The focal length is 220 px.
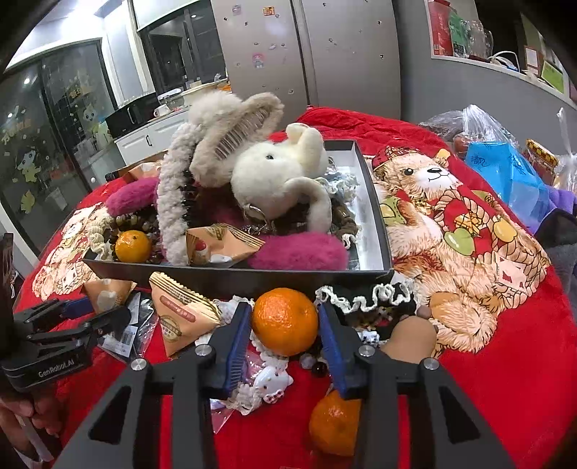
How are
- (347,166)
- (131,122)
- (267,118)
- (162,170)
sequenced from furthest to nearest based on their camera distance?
(131,122)
(347,166)
(267,118)
(162,170)

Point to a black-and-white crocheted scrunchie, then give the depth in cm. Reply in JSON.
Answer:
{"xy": [375, 299], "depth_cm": 10.7}

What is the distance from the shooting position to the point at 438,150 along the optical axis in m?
0.27

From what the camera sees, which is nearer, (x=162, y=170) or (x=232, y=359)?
(x=232, y=359)

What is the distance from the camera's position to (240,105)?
160 millimetres

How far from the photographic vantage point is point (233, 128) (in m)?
0.16

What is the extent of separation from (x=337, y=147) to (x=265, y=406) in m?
0.28

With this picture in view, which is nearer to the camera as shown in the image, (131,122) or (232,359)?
(232,359)

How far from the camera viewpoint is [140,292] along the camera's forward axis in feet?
0.58

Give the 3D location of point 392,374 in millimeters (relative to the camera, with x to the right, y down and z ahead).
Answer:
(37, 43, 61)

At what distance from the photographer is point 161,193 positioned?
0.16m

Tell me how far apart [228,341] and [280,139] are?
15.22 inches

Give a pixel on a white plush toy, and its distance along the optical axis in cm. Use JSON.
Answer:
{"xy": [278, 173], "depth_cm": 14.2}

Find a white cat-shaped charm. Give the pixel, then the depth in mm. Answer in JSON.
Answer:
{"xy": [273, 382], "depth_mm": 111}

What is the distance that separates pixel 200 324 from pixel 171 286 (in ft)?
0.10

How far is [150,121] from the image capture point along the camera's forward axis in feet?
4.52

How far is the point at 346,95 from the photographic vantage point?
898mm

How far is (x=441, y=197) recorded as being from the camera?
0.636 ft

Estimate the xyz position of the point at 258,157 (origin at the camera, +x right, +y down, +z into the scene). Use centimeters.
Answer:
(-1.8, -6.4, 14.4)

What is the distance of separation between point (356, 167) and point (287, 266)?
0.17m
